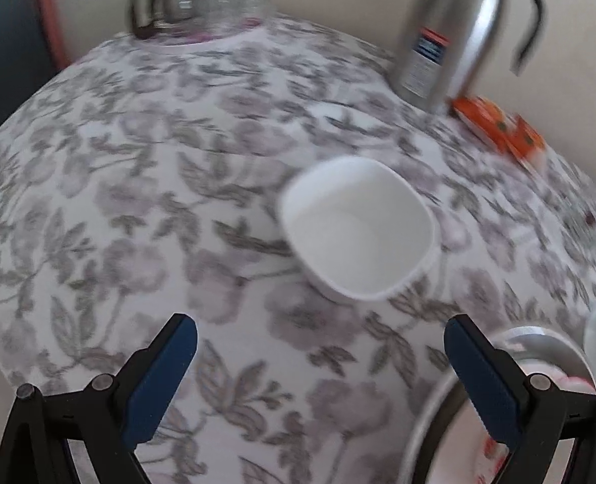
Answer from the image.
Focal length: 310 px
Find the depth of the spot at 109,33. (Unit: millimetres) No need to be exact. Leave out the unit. 730
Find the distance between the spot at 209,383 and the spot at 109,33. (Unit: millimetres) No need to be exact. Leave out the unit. 1130
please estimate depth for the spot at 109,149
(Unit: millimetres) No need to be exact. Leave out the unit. 297
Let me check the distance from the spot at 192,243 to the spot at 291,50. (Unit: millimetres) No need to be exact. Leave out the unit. 350
